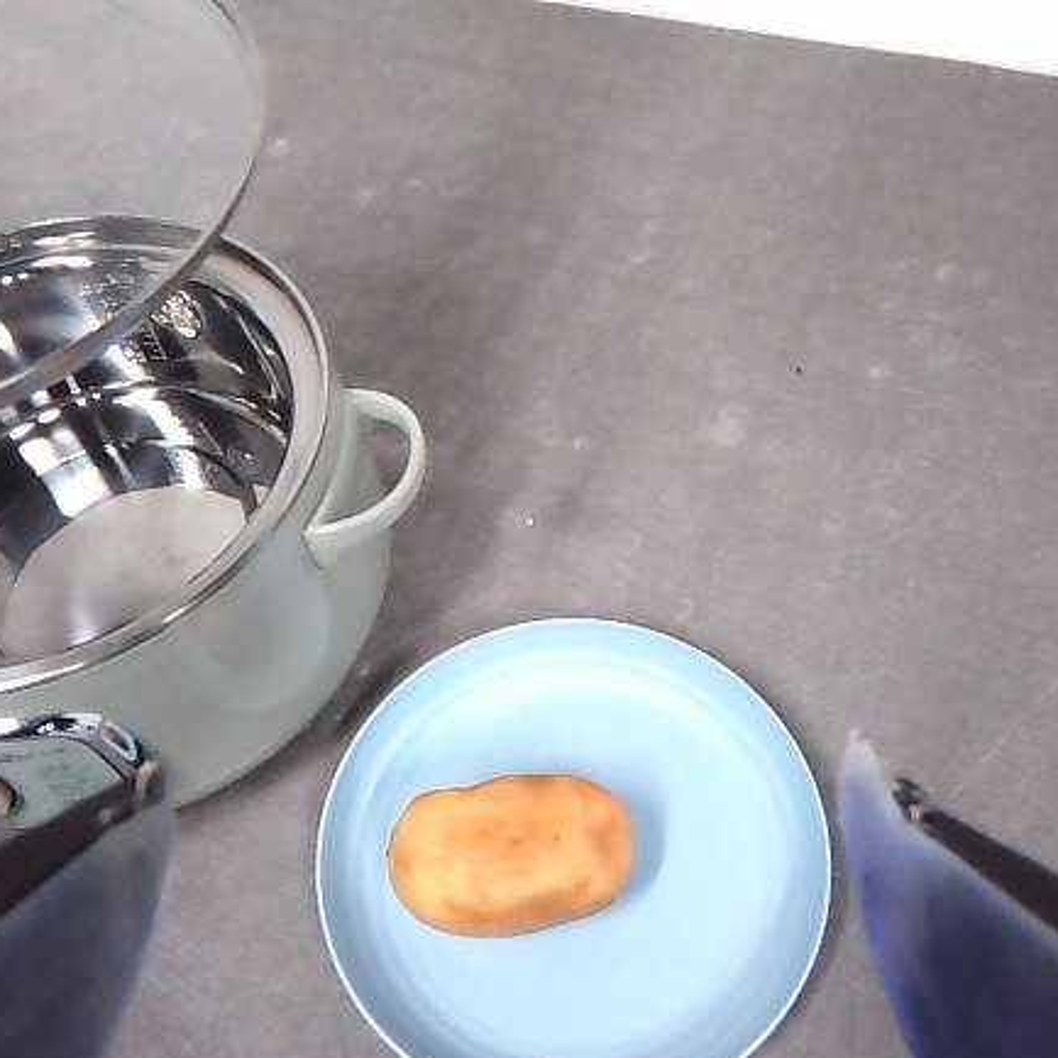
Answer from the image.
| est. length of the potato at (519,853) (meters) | 0.090 |
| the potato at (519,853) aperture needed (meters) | 0.057 |
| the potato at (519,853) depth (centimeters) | 39.8 |
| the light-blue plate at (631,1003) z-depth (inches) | 16.3 |
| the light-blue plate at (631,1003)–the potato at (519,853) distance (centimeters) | 7.6 |
